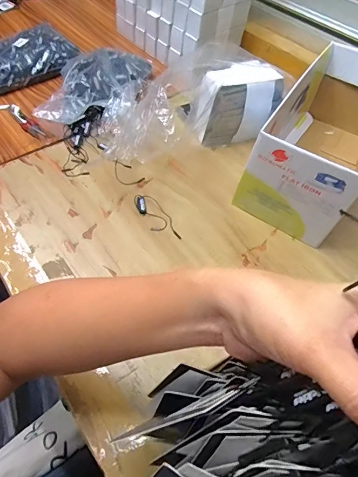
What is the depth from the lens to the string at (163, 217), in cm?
49.2
